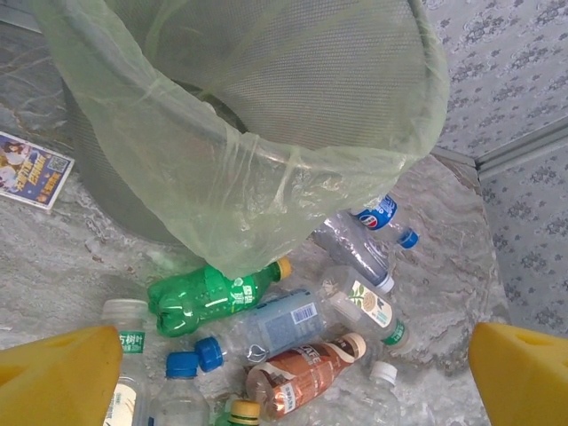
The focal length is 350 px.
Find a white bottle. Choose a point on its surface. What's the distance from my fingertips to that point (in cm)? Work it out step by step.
Where the fingertips would meet: at (293, 344), depth ~ 9.3 cm
White bottle: at (366, 311), depth ~ 43.7 cm
Ahead = object depth - fingertip depth = 43.7 - 9.3 = 34.4 cm
Right of the fingertips ~ 9.6 cm
Down from the fingertips ~ 8.7 cm
Straight-line distance = sqrt(ahead**2 + right**2 + down**2) = sqrt(34.4**2 + 9.6**2 + 8.7**2) = 36.8 cm
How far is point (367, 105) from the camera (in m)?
0.306
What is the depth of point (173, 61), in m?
0.411
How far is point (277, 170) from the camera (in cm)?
15.1
